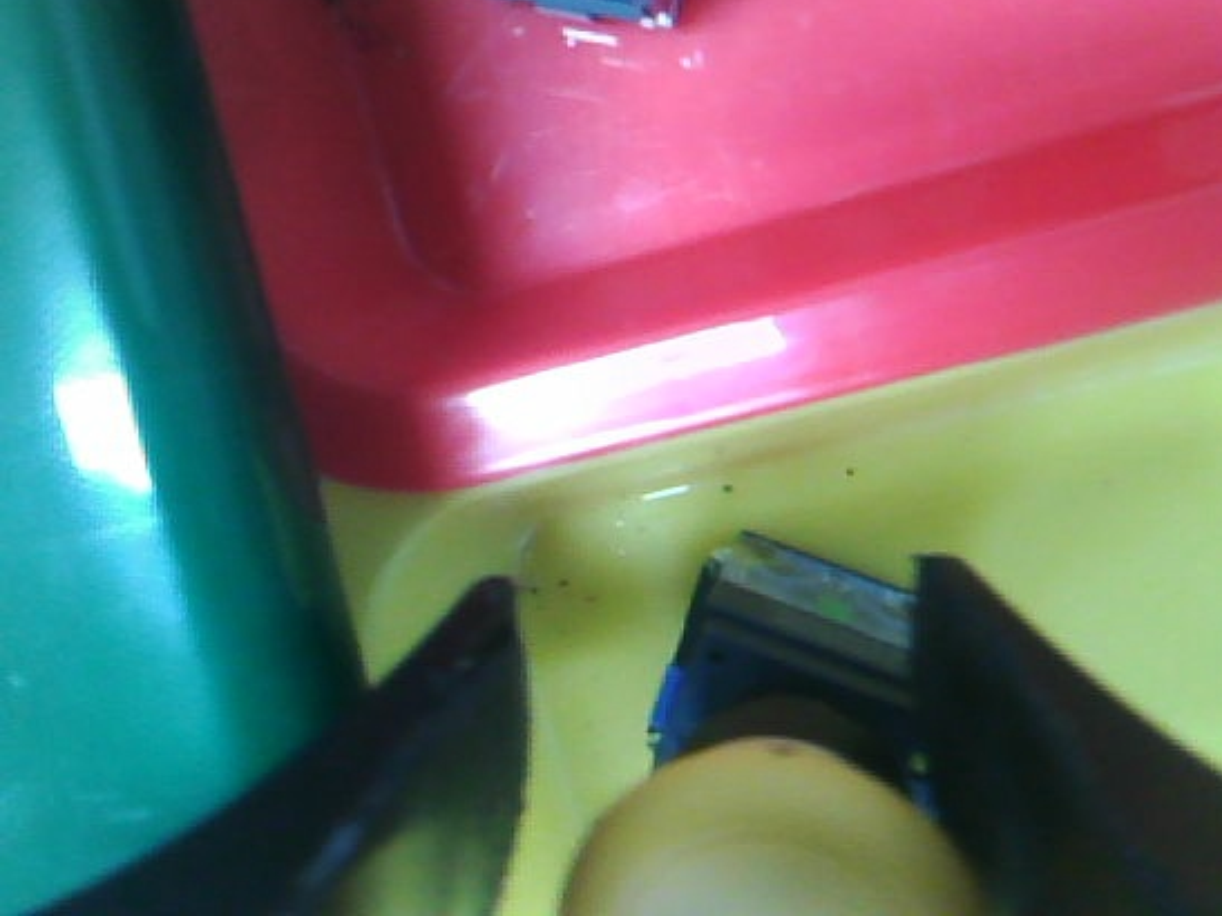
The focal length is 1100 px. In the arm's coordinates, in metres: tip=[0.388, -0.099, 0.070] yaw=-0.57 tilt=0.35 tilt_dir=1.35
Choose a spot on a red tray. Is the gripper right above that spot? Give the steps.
Red tray: at (894, 92)
Where the gripper would land: (736, 656)
Error right in the image: about 0.019 m
Error up in the image: about 0.068 m
Image right, in the arm's axes = (cos(yaw), sin(yaw)) = (cos(-0.57), sin(-0.57)) = (0.842, -0.540)
Image up, in the arm's axes = (-sin(yaw), cos(yaw)) = (0.540, 0.842)
Move = error right * image right + error up * image up = 0.019 * (0.842, -0.540) + 0.068 * (0.540, 0.842) = (0.053, 0.047) m
New position = tip + move = (0.388, -0.099) + (0.053, 0.047) = (0.441, -0.052) m
Length of the move = sqrt(0.053^2 + 0.047^2) = 0.071 m
Lined up (within 0.02 m)? 0.071 >= 0.02, so no
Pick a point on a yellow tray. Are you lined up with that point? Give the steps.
Yellow tray: at (1162, 490)
Where the gripper would land: (736, 656)
Error right in the image: about 0.056 m
Error up in the image: about 0.010 m
Image right, in the arm's axes = (cos(yaw), sin(yaw)) = (cos(-0.57), sin(-0.57)) = (0.842, -0.540)
Image up, in the arm's axes = (-sin(yaw), cos(yaw)) = (0.540, 0.842)
Move = error right * image right + error up * image up = 0.056 * (0.842, -0.540) + 0.010 * (0.540, 0.842) = (0.053, -0.022) m
New position = tip + move = (0.388, -0.099) + (0.053, -0.022) = (0.441, -0.121) m
Length of the move = sqrt(0.053^2 + (-0.022)^2) = 0.057 m
Lined up (within 0.02 m)? 0.057 >= 0.02, so no
